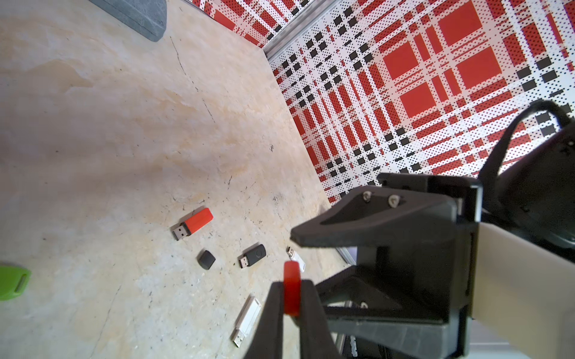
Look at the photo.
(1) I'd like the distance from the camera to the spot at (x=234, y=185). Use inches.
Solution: Estimated at 13.1 inches.
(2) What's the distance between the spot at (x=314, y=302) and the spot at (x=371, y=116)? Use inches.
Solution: Roughly 25.4 inches.
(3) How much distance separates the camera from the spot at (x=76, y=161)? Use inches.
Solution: Somewhere near 7.1 inches.
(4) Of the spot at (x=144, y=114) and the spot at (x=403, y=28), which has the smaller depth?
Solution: The spot at (x=144, y=114) is nearer the lens.
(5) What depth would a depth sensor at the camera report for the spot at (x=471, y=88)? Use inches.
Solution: Close to 20.5 inches.
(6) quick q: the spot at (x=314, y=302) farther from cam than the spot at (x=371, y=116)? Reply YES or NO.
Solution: NO
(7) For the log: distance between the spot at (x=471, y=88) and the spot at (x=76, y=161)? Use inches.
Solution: About 30.4 inches apart.
